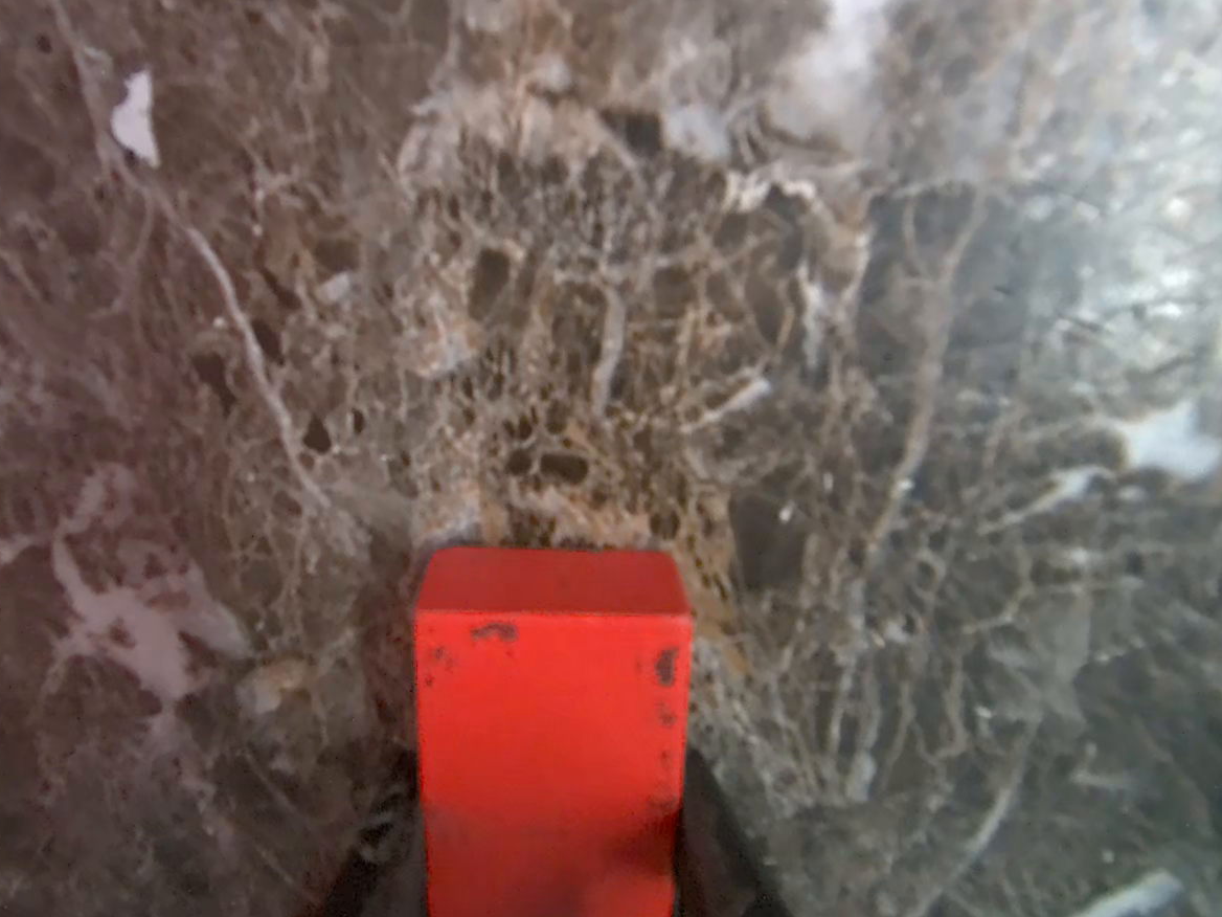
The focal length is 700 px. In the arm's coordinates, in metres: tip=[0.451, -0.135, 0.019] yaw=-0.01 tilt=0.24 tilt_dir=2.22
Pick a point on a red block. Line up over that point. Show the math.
Red block: pixel (551, 692)
Going straight down, the gripper lands at: (553, 786)
Offset right in the picture: about 0.002 m
Offset up in the picture: about 0.024 m
Picture right, in the arm's axes = (cos(yaw), sin(yaw)) = (cos(-0.01), sin(-0.01)) = (1.000, -0.010)
Picture up, in the arm's axes = (-sin(yaw), cos(yaw)) = (0.010, 1.000)
Move = offset right * picture right + offset up * picture up = 0.002 * (1.000, -0.010) + 0.024 * (0.010, 1.000) = (0.002, 0.024) m
New position = tip + move = (0.451, -0.135) + (0.002, 0.024) = (0.453, -0.111) m
Length of the move = sqrt(0.002^2 + 0.024^2) = 0.024 m
Lined up to begin with (within 0.02 m)? 0.024 >= 0.02, so no
